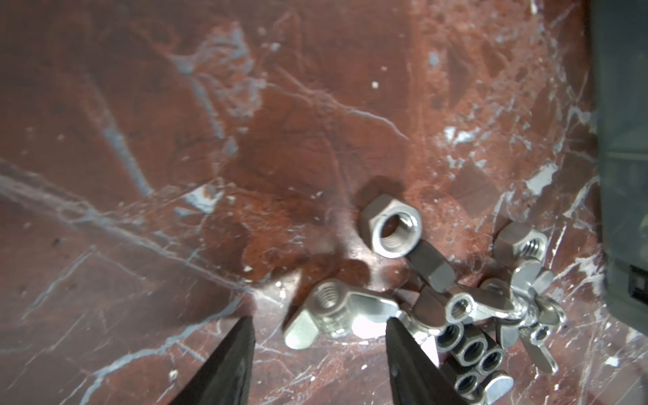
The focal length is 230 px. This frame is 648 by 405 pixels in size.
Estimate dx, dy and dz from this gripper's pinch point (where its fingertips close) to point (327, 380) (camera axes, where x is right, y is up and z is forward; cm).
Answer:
(0.4, -4.4, 3.4)

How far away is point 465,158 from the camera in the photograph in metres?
0.110

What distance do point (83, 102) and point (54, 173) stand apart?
0.077 ft

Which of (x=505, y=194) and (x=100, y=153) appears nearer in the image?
(x=100, y=153)

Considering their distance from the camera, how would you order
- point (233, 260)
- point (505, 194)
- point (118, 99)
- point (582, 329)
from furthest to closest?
point (582, 329) → point (505, 194) → point (233, 260) → point (118, 99)

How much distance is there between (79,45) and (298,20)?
65mm

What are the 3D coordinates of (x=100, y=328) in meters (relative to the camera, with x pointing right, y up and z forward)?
(-0.087, -0.046, 0.089)

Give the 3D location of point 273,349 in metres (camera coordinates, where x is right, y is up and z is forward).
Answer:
(-0.025, -0.069, 0.113)

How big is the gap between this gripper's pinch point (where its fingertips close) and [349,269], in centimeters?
3.0

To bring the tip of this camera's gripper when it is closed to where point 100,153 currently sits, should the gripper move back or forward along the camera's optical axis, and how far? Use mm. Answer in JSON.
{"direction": "back", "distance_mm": 21}

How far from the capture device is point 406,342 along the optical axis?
0.077 m

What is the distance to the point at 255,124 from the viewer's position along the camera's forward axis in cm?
8.3

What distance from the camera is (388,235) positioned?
109mm

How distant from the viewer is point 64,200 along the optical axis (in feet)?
0.244

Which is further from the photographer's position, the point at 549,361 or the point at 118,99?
the point at 549,361

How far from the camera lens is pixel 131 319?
3.57 inches

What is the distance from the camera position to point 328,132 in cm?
9.0

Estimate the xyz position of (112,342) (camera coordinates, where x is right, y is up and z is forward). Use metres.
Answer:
(-0.085, -0.053, 0.091)

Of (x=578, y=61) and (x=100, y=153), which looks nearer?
(x=100, y=153)

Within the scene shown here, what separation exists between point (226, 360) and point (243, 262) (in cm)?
3.4

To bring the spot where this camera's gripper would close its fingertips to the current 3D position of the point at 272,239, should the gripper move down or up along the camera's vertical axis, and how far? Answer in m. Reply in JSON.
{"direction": "up", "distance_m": 0.036}

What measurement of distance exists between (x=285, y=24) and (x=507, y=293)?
0.159 meters

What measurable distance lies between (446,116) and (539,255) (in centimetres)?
9.4

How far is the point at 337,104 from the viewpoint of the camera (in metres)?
0.088

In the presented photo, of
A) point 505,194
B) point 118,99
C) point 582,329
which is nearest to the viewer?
point 118,99

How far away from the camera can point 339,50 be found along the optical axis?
0.083 metres

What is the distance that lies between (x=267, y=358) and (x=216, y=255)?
0.194ft
